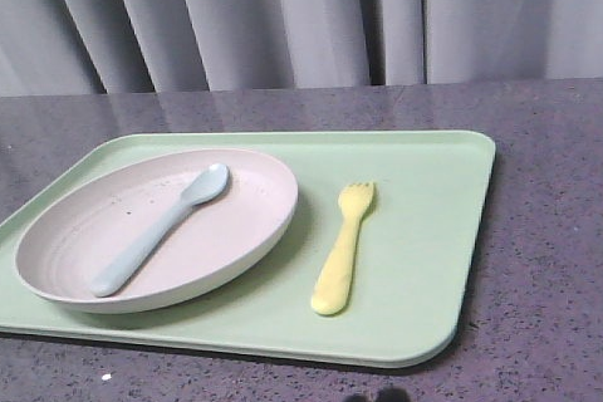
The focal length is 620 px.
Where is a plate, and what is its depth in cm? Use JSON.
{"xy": [92, 222], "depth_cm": 48.1}
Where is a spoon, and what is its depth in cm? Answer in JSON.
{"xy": [210, 184], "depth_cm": 49.6}
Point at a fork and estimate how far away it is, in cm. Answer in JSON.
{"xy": [332, 288], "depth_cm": 38.0}
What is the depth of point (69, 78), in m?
0.780
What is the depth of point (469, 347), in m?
0.336
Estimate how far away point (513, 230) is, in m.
0.416
